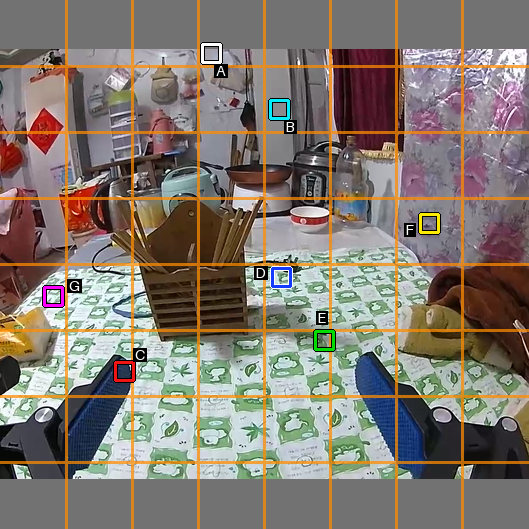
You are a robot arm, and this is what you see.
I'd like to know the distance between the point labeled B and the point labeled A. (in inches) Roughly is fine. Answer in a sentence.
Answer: That's roughly 32 inches.
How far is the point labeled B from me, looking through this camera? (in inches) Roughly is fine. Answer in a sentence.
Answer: It's roughly 82 inches from the lens.
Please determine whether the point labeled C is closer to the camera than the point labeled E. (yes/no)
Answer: yes
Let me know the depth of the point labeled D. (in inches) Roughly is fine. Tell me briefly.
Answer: Maybe 22 inches.
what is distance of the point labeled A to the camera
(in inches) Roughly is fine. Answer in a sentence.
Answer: The camera is 75 inches from the point labeled A.
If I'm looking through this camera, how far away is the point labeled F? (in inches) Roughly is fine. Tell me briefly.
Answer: 26 inches.
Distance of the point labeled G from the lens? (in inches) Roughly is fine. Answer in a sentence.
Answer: I'd say 20 inches.
